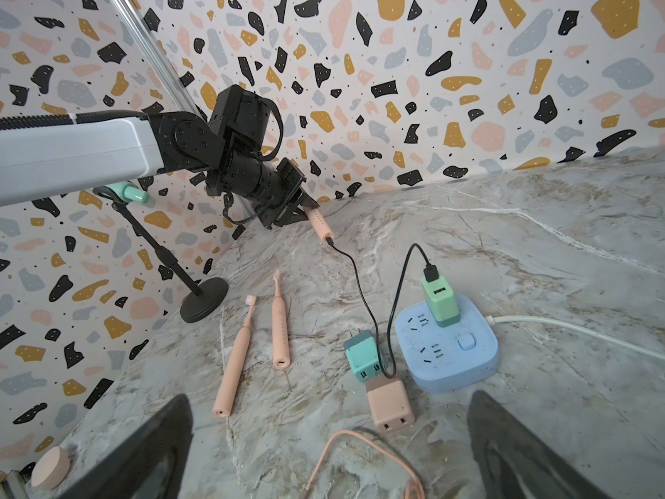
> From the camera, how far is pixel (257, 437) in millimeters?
350 millimetres
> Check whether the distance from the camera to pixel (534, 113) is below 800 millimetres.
yes
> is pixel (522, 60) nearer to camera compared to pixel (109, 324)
yes
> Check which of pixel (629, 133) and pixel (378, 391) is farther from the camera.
pixel (629, 133)
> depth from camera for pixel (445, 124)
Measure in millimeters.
563 millimetres
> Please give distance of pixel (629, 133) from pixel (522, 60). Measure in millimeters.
208 millimetres
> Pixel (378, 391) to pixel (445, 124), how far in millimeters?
492 millimetres
